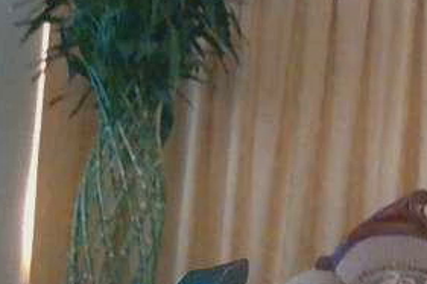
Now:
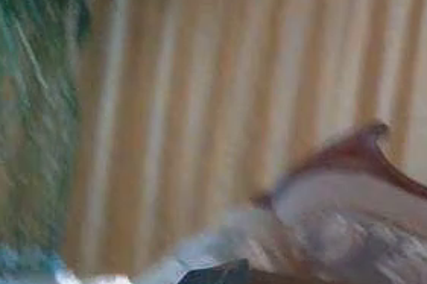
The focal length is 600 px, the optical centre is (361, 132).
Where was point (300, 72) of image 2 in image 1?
[348, 151]
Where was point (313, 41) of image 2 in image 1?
[359, 124]
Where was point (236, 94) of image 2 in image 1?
[293, 175]
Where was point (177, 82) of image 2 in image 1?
[241, 167]
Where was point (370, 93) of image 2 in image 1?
[411, 166]
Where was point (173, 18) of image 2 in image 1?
[237, 112]
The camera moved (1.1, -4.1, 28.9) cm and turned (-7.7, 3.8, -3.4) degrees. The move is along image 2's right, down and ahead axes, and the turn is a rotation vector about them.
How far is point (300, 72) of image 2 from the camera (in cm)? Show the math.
Same point in image 1: (348, 151)
Lens distortion: small
Corrected for the turn = (348, 151) rotated by (7.7, -3.8, 3.4) degrees = (309, 68)
Disparity in x = 309 − 300 = 9 px, too small to triangulate
Depth by eye ≈ 231.3 cm
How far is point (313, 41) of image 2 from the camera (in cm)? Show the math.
Same point in image 1: (359, 124)
Lens distortion: small
Corrected for the turn = (359, 124) rotated by (7.7, -3.8, 3.4) degrees = (322, 41)
Disparity in x = 322 − 313 = 9 px, too small to triangulate
Depth by eye ≈ 229.8 cm
